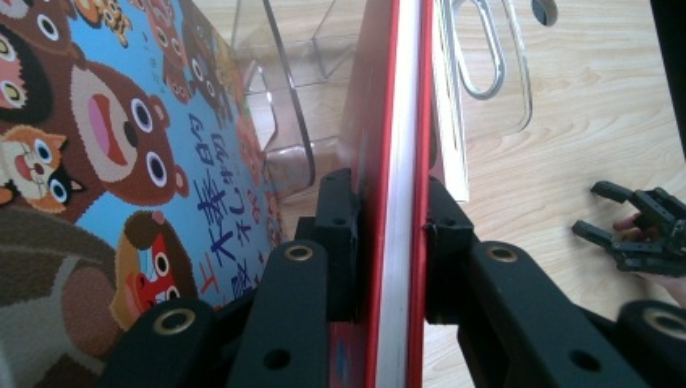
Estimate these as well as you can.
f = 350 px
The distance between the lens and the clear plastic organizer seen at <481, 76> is 42 cm.
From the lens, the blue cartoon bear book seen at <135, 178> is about 10 cm away.
